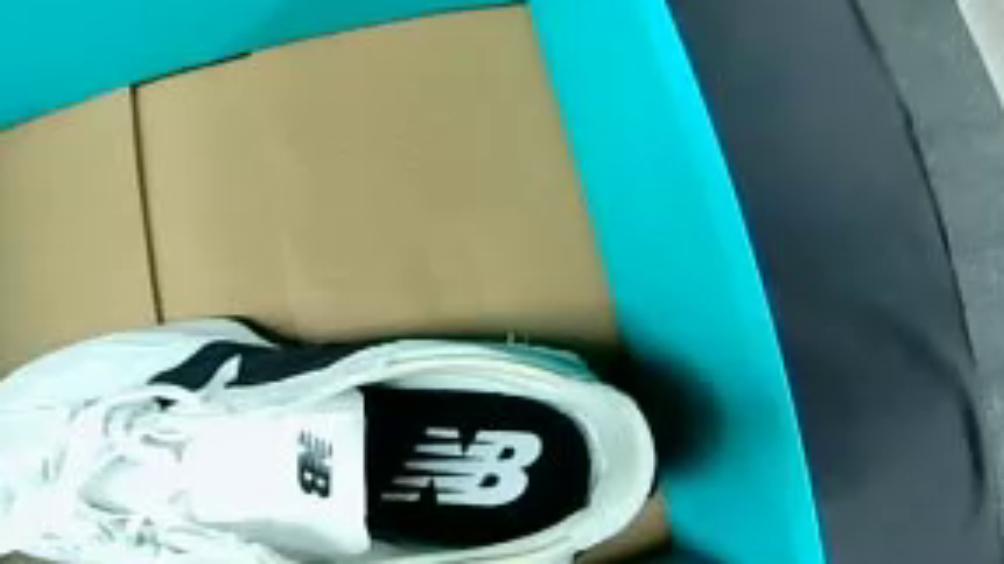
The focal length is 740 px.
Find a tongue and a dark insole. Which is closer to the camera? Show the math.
Tongue: pixel (274, 481), depth ≈ 22.9 cm
Dark insole: pixel (470, 467), depth ≈ 27.9 cm
Compare the depths: 22.9 < 27.9
Closer to the camera: tongue
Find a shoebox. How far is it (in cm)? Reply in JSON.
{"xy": [355, 82], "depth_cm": 34.2}
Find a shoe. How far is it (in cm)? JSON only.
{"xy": [204, 450], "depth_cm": 23.2}
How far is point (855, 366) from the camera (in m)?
0.35
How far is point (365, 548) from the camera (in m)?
0.23
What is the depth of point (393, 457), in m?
0.28
